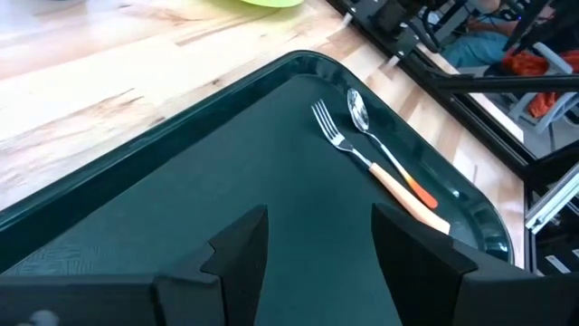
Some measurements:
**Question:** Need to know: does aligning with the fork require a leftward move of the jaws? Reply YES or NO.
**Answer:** NO

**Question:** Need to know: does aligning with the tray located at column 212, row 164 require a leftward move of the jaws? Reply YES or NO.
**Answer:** YES

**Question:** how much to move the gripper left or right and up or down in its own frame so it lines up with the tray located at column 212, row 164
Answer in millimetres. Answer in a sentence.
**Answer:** Move 78 millimetres to the left and 27 millimetres down.

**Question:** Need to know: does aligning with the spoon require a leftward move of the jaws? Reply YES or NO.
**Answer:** NO

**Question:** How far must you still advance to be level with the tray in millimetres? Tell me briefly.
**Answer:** Approximately 135 millimetres.

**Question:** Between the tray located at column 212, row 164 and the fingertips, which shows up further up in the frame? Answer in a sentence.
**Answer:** In the frame, the tray located at column 212, row 164 appears further up.

